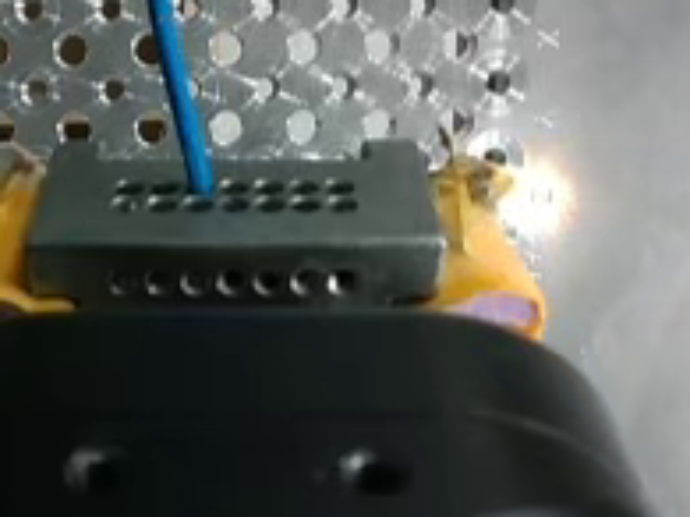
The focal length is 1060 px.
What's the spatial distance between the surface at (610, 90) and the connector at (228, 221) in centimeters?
approx. 19.5 cm
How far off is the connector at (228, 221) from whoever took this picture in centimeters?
approx. 12.4 cm
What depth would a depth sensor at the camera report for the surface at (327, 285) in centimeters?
approx. 12.5 cm
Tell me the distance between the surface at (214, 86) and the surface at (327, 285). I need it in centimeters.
approx. 16.4 cm
